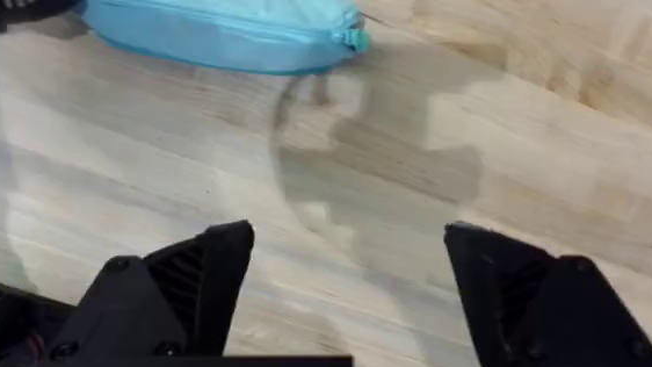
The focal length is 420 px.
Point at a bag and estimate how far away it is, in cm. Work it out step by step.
Pixel: (226, 28)
Edges: (102, 37), (368, 37)
Apparent size = 368 - 102 = 266 px
Physical size: about 21.1 cm
Distance from the camera = focal length * physical size / apparent size = 420 * 21.1 / 266 = 33.3 cm
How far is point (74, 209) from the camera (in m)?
0.426
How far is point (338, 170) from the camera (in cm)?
42.2
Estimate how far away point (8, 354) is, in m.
0.442
